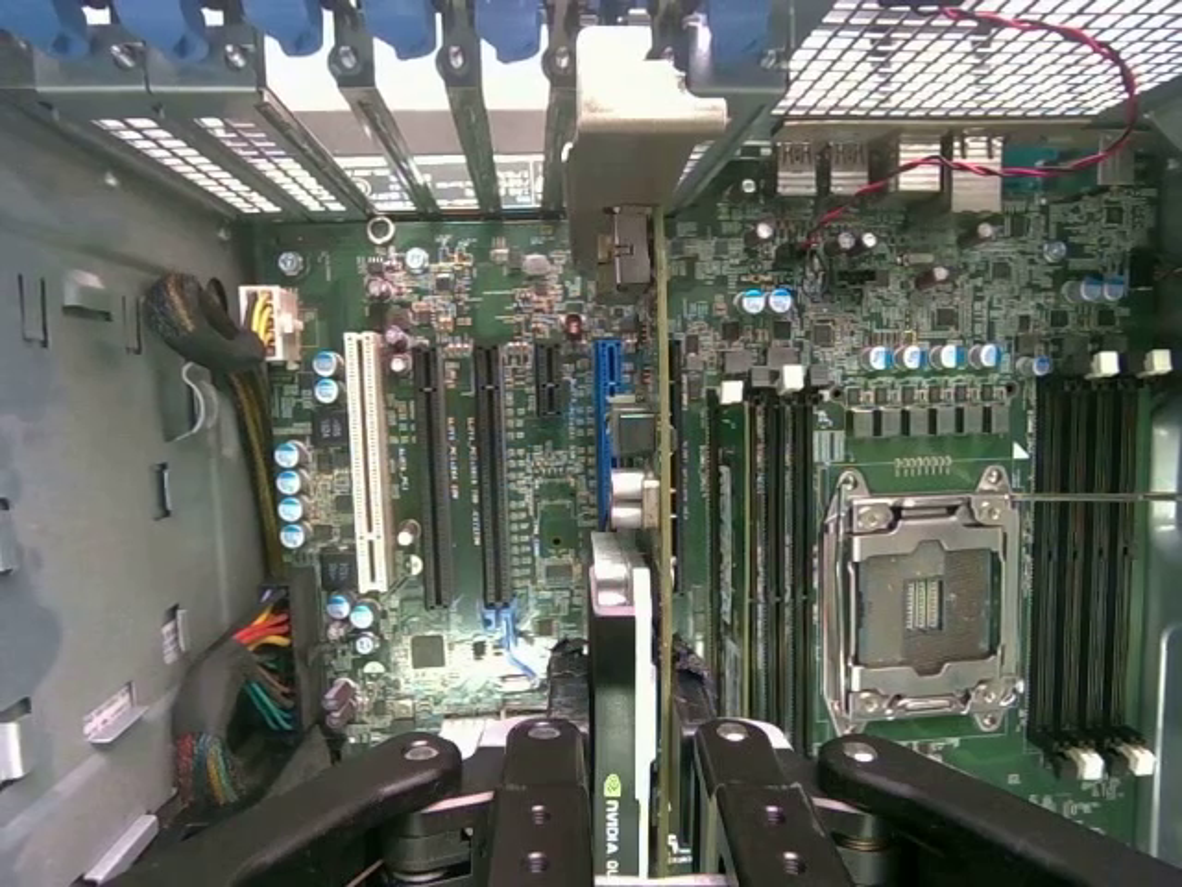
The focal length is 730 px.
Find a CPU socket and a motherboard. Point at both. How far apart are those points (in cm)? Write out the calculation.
CPU socket: pixel (920, 571), depth: about 26.7 cm
Motherboard: pixel (905, 368), depth: about 25.6 cm
Offset across the image: about 7.4 cm
Depth offset = 26.7 - 25.6 = 1.1 cm
Total distance = sqrt(offset across the image^2 + depth offset^2) = sqrt(7.4^2 + 1.1^2) = 7.5 cm
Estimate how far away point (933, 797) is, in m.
0.085
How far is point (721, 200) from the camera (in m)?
0.251
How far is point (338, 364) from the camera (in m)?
0.241
